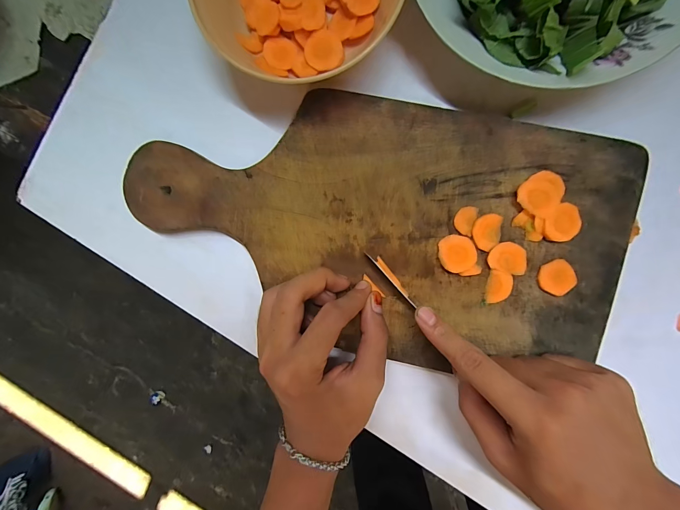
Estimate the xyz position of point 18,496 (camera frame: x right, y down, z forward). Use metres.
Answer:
(-1.029, 0.771, 0.971)

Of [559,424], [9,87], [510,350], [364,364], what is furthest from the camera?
[9,87]

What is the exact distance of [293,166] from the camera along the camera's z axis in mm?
236

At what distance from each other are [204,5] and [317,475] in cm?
33.5

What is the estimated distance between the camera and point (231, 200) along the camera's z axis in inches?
9.55

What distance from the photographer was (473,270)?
227 mm

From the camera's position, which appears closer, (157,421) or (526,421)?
(526,421)

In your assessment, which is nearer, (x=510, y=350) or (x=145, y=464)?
(x=510, y=350)

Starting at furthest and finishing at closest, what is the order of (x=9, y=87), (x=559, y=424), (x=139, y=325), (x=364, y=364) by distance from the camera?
(x=139, y=325) > (x=9, y=87) > (x=364, y=364) > (x=559, y=424)

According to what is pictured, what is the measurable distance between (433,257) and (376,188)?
6.9 cm

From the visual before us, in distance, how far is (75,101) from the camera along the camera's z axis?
0.860 feet

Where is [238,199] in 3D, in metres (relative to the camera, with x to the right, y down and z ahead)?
(-0.081, -0.044, 0.241)

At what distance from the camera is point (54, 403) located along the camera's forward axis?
109.4 cm

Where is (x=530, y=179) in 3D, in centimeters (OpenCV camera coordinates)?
(13.7, -5.4, 21.7)

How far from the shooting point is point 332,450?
0.704ft

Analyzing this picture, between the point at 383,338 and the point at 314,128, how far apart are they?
0.166 metres

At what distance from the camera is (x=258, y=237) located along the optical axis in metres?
0.243

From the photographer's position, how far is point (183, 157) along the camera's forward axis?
24.3 cm

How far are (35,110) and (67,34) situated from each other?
7.3 cm

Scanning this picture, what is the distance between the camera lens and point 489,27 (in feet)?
0.650

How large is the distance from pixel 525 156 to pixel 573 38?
0.078m

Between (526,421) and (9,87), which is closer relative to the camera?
(526,421)

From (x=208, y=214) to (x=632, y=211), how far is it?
31.6 centimetres
